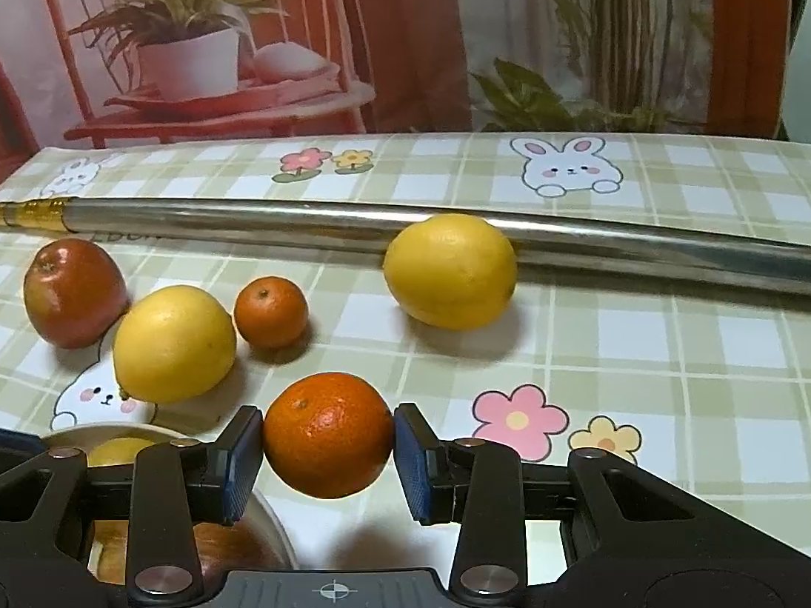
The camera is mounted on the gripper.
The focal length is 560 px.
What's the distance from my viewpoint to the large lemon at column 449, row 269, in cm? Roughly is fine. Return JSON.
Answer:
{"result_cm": 24}
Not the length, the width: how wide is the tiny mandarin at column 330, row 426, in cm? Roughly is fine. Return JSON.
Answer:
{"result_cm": 3}
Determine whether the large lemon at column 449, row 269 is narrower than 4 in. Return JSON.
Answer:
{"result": true}
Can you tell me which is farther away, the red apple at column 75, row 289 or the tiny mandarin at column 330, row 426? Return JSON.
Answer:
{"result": "red apple"}
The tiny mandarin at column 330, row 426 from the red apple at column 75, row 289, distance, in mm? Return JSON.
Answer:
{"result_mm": 221}
